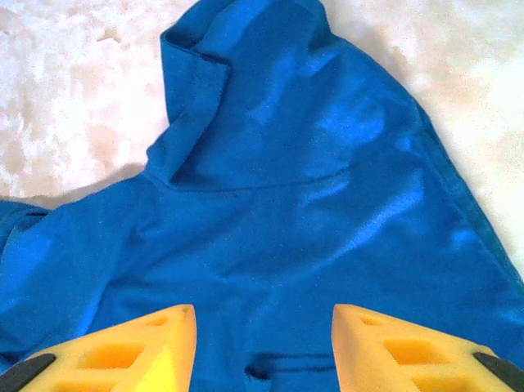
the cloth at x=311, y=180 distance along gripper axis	5 inches
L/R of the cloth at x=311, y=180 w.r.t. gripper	right
